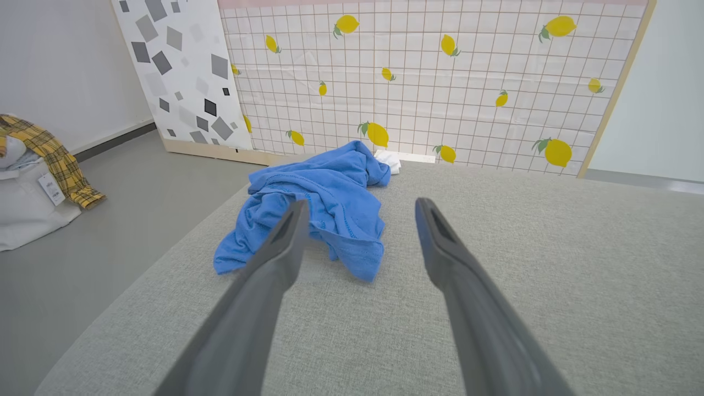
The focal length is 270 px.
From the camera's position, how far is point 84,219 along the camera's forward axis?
1.010 metres

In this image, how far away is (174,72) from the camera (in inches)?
43.74

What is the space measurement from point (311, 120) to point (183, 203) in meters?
0.616

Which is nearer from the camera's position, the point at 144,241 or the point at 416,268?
the point at 416,268

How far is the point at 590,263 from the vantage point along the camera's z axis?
0.257 metres

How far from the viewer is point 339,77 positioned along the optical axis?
36.27 inches

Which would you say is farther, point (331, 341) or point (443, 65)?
point (443, 65)

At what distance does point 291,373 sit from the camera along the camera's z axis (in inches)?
7.71

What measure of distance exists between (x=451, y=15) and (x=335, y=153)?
2.043ft

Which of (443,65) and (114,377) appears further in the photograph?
(443,65)

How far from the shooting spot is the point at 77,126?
4.444 feet

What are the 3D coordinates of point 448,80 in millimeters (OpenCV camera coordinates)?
(300, -327, 826)

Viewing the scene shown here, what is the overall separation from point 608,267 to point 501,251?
3.92 inches

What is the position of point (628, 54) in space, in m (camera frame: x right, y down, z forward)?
(0.727, -0.345, 0.661)

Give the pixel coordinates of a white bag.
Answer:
(39, 170)

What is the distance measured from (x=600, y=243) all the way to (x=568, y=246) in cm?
3.6

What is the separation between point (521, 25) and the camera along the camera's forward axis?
0.703m

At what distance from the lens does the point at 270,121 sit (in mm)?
1103
